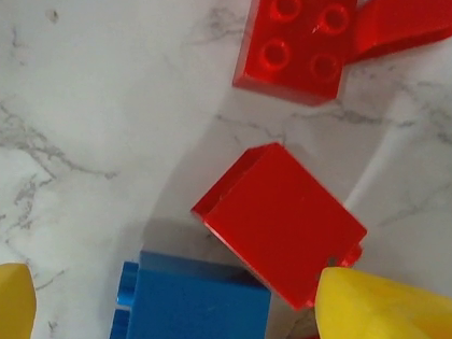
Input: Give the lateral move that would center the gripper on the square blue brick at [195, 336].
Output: 0.5 cm right
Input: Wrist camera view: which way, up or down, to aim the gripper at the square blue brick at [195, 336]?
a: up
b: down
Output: b
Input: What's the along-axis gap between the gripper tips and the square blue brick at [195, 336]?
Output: 0.9 cm
